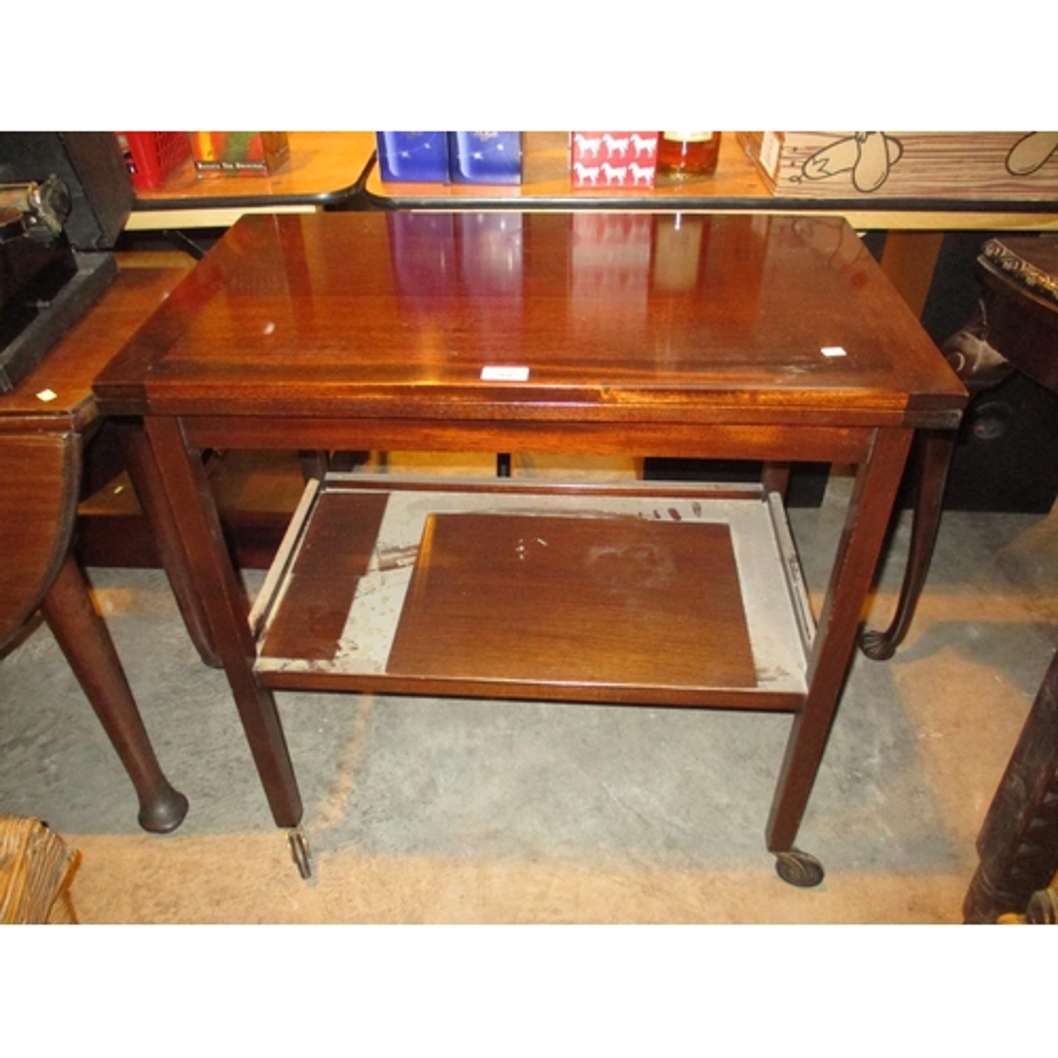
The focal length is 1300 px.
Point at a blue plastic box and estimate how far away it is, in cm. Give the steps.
Pixel: (413, 157)
Opposite edges: (379, 151), (447, 161)
Apparent size = sqrt((447 - 379)**2 + (161 - 151)**2) = 69 px
Physical size ~ 8.2 cm
Distance = focal length * physical size / apparent size = 1300 * 8.2 / 69 = 154.5 cm
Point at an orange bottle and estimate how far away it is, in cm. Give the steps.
Pixel: (686, 155)
Opposite edges: (659, 163), (718, 147)
Apparent size = sqrt((718 - 659)**2 + (163 - 147)**2) = 61 px
Physical size ~ 7.5 cm
Distance = focal length * physical size / apparent size = 1300 * 7.5 / 61 = 159.8 cm
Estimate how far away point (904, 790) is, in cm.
153.5
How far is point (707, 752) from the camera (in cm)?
158.4
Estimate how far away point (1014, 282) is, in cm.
131.5
